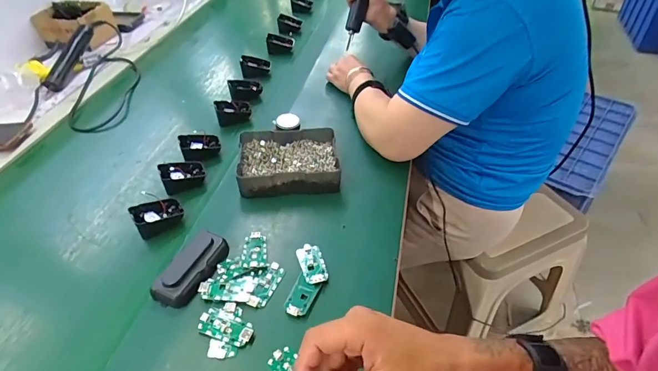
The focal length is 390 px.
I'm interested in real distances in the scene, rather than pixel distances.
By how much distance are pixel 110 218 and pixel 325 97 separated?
46.2 centimetres

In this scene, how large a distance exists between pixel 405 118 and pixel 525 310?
0.955 metres

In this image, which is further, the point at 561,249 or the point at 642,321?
the point at 561,249

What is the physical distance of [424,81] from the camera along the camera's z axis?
583 millimetres

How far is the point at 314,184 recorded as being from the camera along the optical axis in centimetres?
60.7

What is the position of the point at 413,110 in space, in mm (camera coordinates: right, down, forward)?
(130, -116, 600)

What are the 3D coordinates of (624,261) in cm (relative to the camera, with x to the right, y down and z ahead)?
(106.5, 27.3, 140.4)

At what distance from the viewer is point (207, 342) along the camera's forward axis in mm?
442

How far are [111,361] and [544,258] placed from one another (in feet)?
2.782

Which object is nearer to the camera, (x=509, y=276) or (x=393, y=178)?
(x=393, y=178)

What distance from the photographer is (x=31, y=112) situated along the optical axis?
2.713 feet

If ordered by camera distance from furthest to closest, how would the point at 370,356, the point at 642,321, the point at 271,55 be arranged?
the point at 271,55
the point at 642,321
the point at 370,356

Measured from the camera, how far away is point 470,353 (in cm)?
31.1

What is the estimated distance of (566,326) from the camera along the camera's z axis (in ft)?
3.917

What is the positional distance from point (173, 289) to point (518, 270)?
69.1 centimetres

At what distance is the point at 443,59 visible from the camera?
1.857 ft

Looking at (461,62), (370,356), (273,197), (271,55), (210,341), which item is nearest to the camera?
(370,356)

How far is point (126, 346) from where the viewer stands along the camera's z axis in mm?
450

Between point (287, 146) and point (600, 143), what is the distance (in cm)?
114.7

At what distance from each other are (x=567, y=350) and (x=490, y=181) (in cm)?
38.4

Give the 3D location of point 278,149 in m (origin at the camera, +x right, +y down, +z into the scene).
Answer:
(-0.086, -0.062, 0.671)

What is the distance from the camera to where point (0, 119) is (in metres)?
0.812
